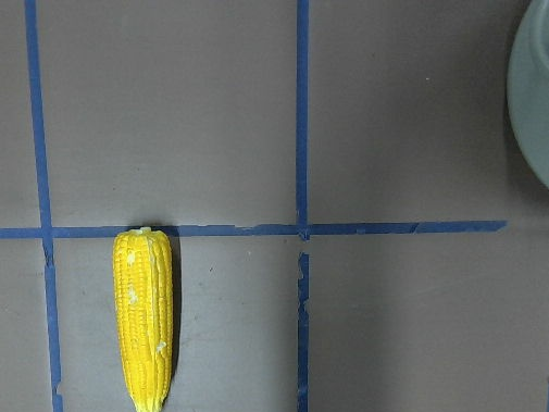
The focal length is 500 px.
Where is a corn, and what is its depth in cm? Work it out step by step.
Location: (142, 274)
Endpoints: (117, 328), (171, 326)
Apparent span = sqrt((171 - 117)**2 + (328 - 326)**2) = 54 px
True span ~ 4.8 cm
Depth = focal length * true span / apparent span = 500 * 4.8 / 54 = 44.4 cm
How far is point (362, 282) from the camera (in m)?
0.470
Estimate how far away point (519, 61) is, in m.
0.408
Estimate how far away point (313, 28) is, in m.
0.437
